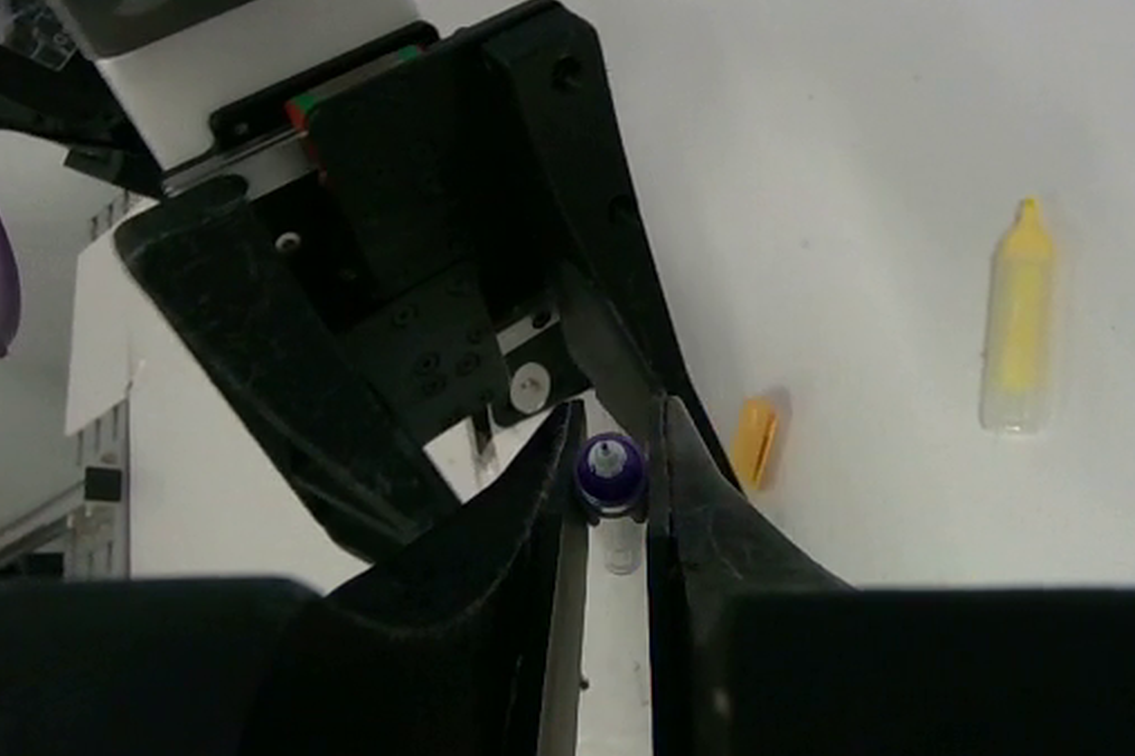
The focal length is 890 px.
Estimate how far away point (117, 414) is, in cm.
78.2
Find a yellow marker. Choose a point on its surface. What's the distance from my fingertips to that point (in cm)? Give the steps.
Where the fingertips would meet: at (622, 414), depth ≈ 14.9 cm
Yellow marker: at (1019, 303), depth ≈ 37.1 cm
Forward = object depth − fingertip depth = 37.1 − 14.9 = 22.2 cm
Right of the fingertips ≈ 15.9 cm
Down from the fingertips ≈ -1.8 cm
Distance = √(forward² + right² + down²) = √(22.2² + 15.9² + (-1.8)²) = 27.4 cm
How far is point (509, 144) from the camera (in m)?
0.191
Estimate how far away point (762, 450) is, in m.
0.421
